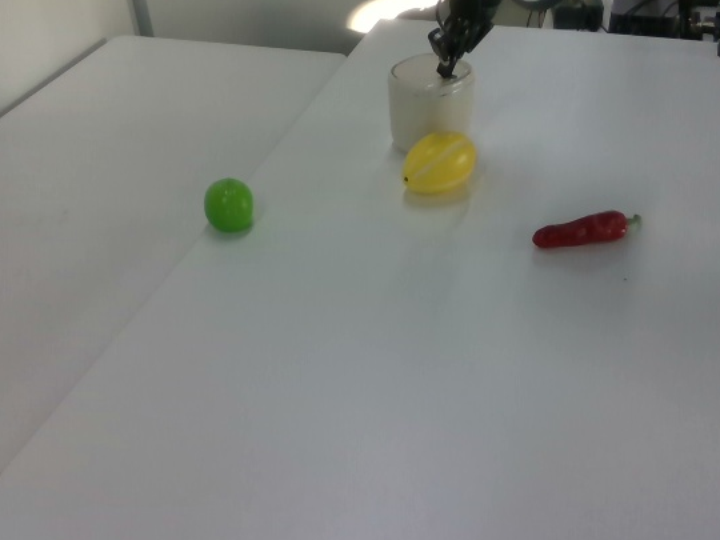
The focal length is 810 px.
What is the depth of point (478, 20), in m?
1.207
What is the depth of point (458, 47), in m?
1.262
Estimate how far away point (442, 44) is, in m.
1.232
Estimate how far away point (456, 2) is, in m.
1.203
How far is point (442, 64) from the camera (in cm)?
130.7
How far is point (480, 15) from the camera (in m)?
1.200
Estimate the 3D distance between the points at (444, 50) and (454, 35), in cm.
2.6
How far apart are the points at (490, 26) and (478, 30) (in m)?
0.042
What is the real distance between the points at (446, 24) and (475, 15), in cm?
5.2
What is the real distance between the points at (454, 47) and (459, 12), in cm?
7.2
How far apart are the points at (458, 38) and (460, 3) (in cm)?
6.7
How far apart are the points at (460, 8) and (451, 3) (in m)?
0.021
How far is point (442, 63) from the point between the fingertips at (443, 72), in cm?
2.8
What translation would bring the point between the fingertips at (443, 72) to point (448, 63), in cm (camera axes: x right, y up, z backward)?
0.5, 0.9, 2.8
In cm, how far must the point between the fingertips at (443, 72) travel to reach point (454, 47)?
6.8
